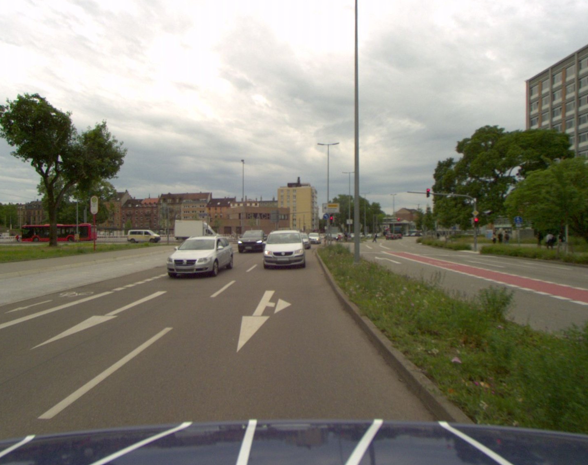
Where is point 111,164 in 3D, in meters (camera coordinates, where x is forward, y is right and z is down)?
(27.19, -14.21, -5.18)

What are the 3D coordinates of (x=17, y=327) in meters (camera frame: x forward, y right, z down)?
(6.48, -5.28, 1.81)

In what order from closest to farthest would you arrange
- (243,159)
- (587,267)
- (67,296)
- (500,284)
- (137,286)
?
(67,296), (137,286), (500,284), (587,267), (243,159)

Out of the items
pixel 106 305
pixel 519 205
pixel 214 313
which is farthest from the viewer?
pixel 519 205

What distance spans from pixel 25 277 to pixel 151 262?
759 cm

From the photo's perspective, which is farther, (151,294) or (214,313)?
(151,294)

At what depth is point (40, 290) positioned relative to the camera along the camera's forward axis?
1055 cm

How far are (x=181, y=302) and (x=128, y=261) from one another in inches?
525

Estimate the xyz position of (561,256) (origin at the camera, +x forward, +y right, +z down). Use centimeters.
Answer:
(2479, 1615, 149)

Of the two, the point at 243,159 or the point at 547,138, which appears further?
the point at 547,138

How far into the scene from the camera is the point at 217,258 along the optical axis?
13.5 metres

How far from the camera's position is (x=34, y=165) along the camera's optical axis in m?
24.5

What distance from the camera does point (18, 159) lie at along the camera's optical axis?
24.8 meters

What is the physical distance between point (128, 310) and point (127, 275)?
24.4 ft

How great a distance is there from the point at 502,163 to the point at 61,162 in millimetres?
61825

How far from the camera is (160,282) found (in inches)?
495

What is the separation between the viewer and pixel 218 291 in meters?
10.6

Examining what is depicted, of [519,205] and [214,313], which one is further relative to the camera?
[519,205]

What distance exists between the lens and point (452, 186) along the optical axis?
2959 inches

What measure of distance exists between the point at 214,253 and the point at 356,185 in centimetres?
601

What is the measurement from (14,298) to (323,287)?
856 centimetres

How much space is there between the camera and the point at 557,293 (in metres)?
11.6

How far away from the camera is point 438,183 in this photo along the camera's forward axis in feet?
245
